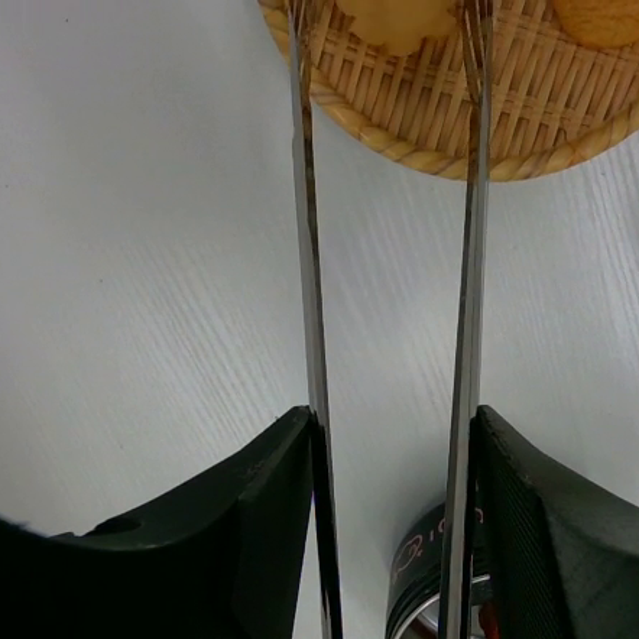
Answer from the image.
[request] Are you pointing at the woven plate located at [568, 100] closely enough that the miss is under 0.05 m? Answer in JSON.
[reply] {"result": false}
[request] What is the Euclidean distance from the gripper fingertips to the yellow biscuit located at [597, 22]? (in m) Answer in JSON.
[reply] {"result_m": 0.164}
[request] What depth would a depth sensor at the camera report for the woven plate? (in m) Answer in JSON.
[reply] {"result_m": 0.215}
